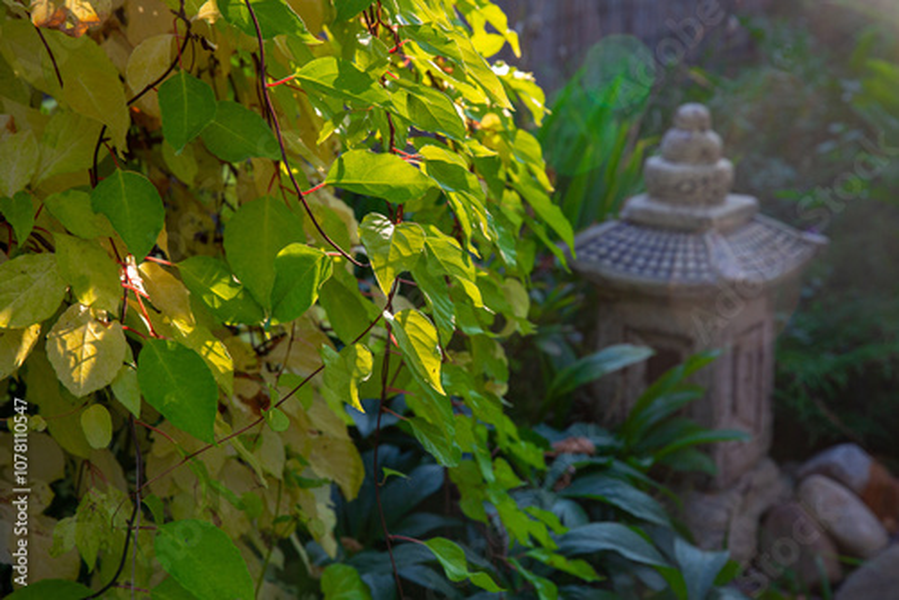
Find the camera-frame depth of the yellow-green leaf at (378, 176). About 1.16m
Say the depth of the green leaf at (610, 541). About 1.84m
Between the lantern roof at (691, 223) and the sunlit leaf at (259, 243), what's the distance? About 1.38m
